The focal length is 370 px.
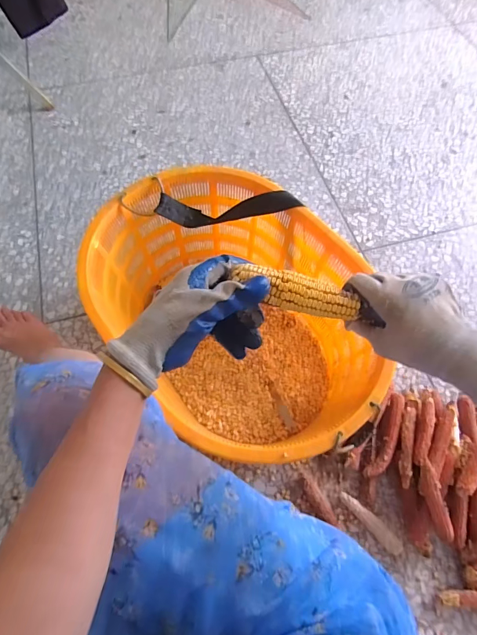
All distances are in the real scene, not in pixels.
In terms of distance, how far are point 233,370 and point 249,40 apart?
1.61 meters

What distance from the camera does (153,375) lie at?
318 mm

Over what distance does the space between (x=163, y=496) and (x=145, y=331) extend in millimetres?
160

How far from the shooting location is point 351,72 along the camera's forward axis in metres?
1.56

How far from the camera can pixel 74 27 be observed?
5.534 ft

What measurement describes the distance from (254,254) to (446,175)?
2.680 ft

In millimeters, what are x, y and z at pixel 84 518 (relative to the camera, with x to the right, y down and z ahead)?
(-107, 140, 263)

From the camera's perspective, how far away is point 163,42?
163.5 centimetres

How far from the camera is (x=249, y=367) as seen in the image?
2.805 feet

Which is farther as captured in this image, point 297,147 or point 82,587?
point 297,147

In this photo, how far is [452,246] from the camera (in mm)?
1149

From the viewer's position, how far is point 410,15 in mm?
1799

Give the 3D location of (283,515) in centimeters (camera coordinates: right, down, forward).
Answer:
(4.8, 21.2, 40.7)

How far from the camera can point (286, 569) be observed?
0.37 meters

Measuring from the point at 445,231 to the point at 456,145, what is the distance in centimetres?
43.8

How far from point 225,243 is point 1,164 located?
88.4cm

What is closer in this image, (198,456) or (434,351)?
(434,351)

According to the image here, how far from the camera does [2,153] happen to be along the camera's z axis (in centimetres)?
130.6

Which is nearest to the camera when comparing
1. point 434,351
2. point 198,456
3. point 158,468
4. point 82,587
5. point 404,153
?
point 82,587

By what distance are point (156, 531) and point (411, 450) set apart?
2.165ft

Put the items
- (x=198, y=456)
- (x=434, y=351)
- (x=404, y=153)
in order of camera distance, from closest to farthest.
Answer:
1. (x=434, y=351)
2. (x=198, y=456)
3. (x=404, y=153)

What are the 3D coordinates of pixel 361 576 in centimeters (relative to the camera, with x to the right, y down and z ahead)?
(13.1, 27.5, 40.5)

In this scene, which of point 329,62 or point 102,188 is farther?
point 329,62
